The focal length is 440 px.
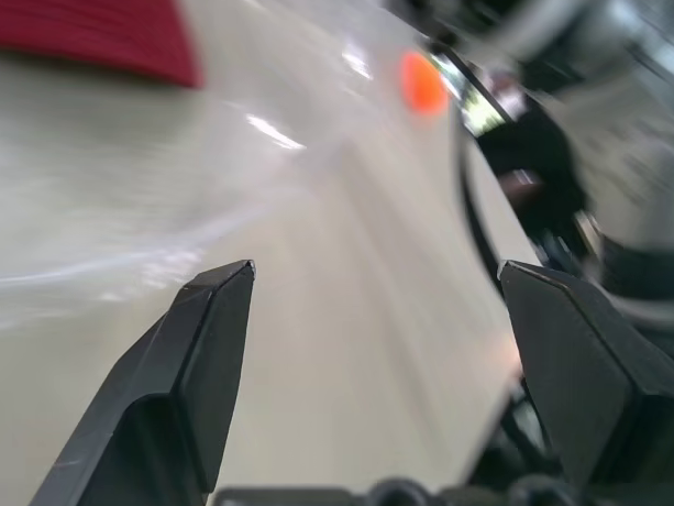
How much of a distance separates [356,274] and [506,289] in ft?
0.585

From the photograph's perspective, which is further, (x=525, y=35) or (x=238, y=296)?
(x=525, y=35)

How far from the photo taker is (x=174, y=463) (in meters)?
0.064

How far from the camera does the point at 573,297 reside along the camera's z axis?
76mm

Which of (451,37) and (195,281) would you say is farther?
(451,37)

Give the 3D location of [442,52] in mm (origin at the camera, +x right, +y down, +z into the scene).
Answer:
(45, -87, 185)

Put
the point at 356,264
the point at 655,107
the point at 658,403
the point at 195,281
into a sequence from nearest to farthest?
the point at 658,403 < the point at 195,281 < the point at 655,107 < the point at 356,264

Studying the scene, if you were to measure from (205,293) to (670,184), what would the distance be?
0.645 ft

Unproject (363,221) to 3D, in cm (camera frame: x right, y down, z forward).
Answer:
(1.9, -2.3, 31.5)

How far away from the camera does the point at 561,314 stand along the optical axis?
77mm

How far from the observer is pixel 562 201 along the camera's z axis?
0.683 ft

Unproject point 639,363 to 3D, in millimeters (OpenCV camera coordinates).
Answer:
(45, 16, 62)

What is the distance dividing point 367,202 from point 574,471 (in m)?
0.271

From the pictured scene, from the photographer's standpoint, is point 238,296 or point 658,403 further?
point 238,296

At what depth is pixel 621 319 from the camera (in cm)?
7.0

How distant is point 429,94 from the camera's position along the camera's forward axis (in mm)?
470

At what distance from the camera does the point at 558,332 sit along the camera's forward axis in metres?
0.078

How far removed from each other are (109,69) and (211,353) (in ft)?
0.573

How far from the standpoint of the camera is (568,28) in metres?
0.162

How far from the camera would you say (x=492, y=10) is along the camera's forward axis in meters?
0.166

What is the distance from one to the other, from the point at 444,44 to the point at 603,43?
2.41 inches

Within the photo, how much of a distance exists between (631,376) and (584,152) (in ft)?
0.544

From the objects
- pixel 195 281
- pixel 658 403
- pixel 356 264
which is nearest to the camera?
pixel 658 403
